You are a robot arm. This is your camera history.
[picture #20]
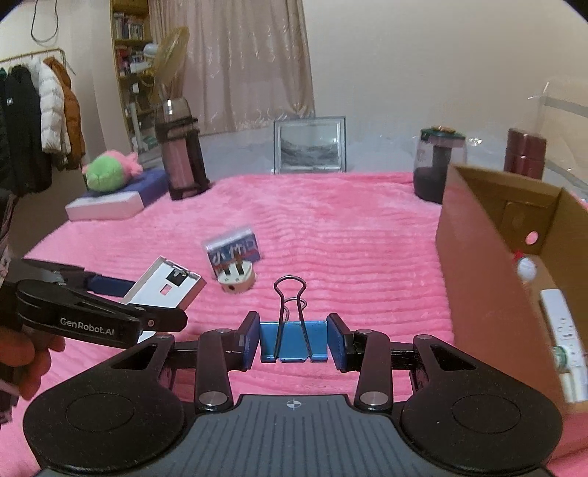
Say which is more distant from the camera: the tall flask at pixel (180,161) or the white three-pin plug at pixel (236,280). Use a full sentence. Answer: Of the pair the tall flask at pixel (180,161) and the white three-pin plug at pixel (236,280), the one farther out is the tall flask.
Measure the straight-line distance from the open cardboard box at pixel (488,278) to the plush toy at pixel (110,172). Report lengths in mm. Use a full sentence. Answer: The estimated distance from the plush toy at pixel (110,172) to the open cardboard box at pixel (488,278) is 914 mm.
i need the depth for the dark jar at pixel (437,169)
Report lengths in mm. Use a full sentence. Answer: Relative to the camera, the dark jar at pixel (437,169) sits at a depth of 499 mm.
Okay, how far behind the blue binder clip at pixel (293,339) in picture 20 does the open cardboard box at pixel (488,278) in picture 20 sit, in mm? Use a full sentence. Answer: Subtracting the depth of the blue binder clip at pixel (293,339) in picture 20 from that of the open cardboard box at pixel (488,278) in picture 20 gives 33 mm.
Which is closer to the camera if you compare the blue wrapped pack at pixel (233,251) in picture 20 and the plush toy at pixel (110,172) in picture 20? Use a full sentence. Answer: Of the blue wrapped pack at pixel (233,251) in picture 20 and the plush toy at pixel (110,172) in picture 20, the camera is closer to the blue wrapped pack.
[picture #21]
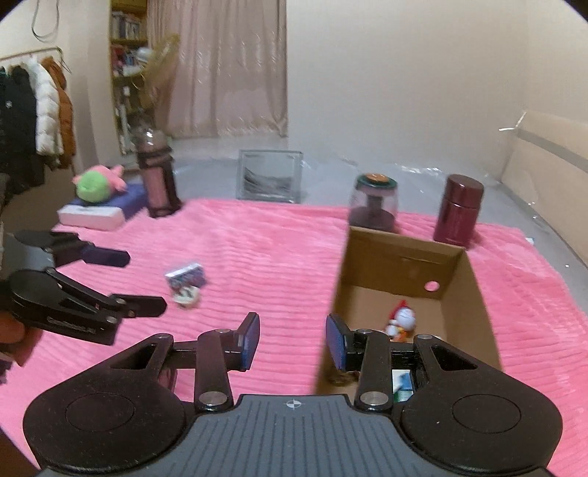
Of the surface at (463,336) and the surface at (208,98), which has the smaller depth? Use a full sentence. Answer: Between the surface at (463,336) and the surface at (208,98), the one closer to the camera is the surface at (463,336).
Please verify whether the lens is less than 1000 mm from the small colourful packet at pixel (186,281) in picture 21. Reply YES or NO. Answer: YES.
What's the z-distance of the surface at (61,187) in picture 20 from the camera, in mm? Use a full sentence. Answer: The z-distance from the camera to the surface at (61,187) in picture 20 is 1204 mm.
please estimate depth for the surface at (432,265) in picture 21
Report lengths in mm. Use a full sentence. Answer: The range from the camera to the surface at (432,265) in picture 21 is 443 mm.
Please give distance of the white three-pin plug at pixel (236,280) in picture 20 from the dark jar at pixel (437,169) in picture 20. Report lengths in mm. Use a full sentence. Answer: The white three-pin plug at pixel (236,280) in picture 20 and the dark jar at pixel (437,169) in picture 20 sit about 454 mm from each other.
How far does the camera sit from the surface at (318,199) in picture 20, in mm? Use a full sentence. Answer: Measured from the camera, the surface at (318,199) in picture 20 is 568 mm away.
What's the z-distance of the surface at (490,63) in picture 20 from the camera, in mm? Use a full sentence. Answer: The depth at the surface at (490,63) in picture 20 is 820 mm.
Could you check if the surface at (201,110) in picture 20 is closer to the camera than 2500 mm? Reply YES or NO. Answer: YES.
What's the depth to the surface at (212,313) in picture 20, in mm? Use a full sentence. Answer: The estimated depth of the surface at (212,313) in picture 20 from the camera is 333 mm.
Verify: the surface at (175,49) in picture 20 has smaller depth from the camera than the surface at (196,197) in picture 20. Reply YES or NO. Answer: NO.
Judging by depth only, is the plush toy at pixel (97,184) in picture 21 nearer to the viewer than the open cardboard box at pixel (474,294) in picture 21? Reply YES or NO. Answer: NO.
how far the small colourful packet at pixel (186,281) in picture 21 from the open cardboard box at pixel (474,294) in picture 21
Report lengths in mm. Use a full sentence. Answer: The vector from the small colourful packet at pixel (186,281) in picture 21 to the open cardboard box at pixel (474,294) in picture 21 has a length of 515 mm.
